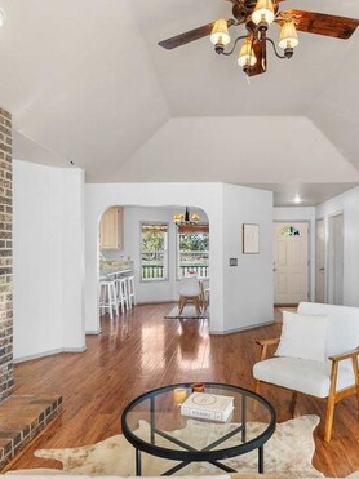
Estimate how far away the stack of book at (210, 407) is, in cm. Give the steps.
Edge pixels: (180, 405), (233, 412)
True size ≈ 29.7 cm
Size in the image = √((233 - 180)² + (412 - 405)²) = 53 px
Focal length ≈ 370 px
Depth = focal length × true size / size in the image = 370 × 29.7 / 53 = 207.3 cm
